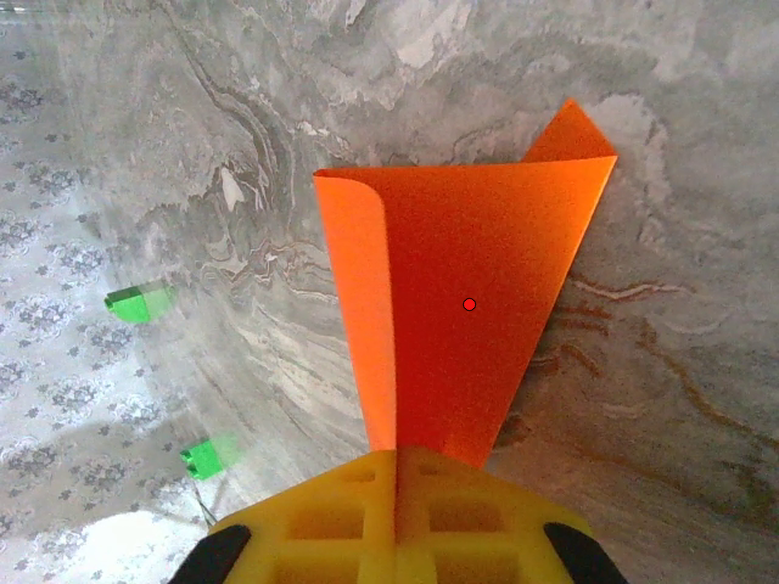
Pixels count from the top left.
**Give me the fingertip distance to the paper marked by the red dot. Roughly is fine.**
approx 4 cm

